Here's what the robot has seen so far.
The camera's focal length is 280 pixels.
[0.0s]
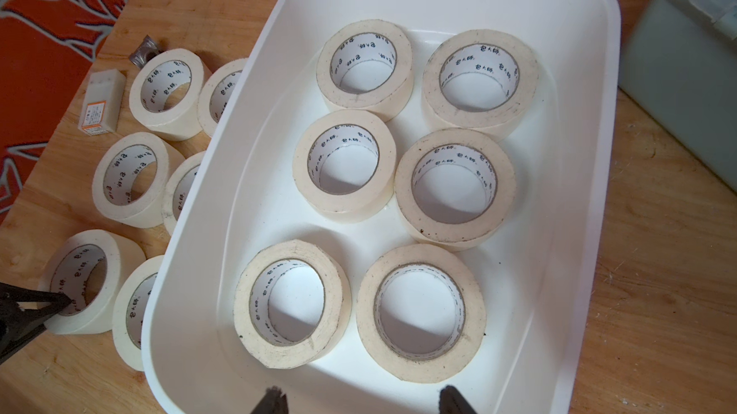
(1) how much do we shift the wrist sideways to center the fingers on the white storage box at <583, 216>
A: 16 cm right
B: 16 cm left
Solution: A
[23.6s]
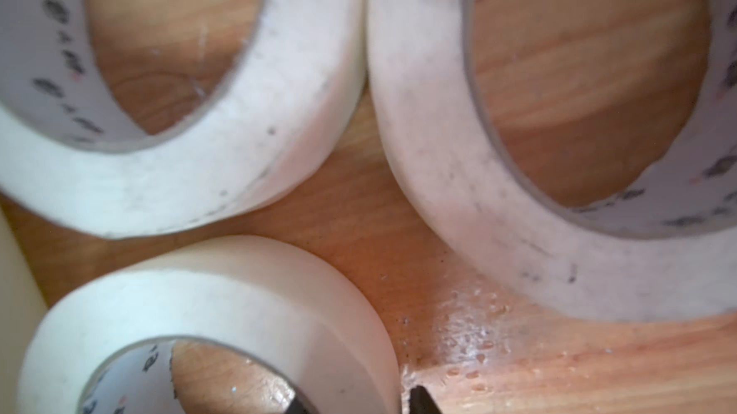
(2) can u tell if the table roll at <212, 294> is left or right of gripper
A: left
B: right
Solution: A
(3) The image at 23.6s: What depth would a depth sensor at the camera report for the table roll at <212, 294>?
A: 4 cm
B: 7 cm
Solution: B
